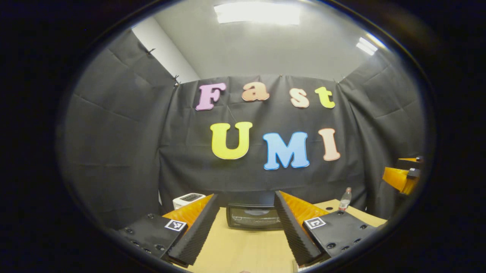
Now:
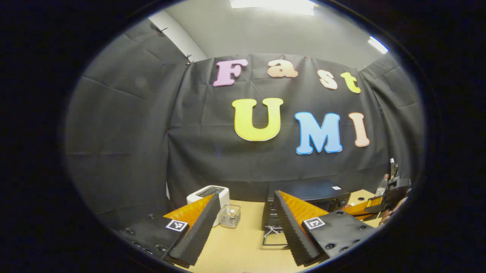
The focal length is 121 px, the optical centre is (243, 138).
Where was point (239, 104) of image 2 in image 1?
[216, 128]
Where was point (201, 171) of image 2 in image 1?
[186, 182]
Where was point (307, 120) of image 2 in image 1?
[274, 140]
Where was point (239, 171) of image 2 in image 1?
[216, 183]
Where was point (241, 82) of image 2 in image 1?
[219, 107]
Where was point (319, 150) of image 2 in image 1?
[285, 166]
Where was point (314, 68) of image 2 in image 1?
[287, 87]
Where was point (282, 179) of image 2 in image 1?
[252, 190]
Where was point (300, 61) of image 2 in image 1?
[275, 82]
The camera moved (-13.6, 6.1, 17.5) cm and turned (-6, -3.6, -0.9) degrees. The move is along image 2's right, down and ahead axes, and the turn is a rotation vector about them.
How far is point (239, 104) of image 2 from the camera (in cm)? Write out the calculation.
Match in image 1: (216, 128)
Lens distortion: too large to triangulate
Depth ≈ 84.1 cm
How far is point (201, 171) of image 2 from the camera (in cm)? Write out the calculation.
Match in image 1: (186, 182)
Lens distortion: too large to triangulate
Depth ≈ 77.4 cm
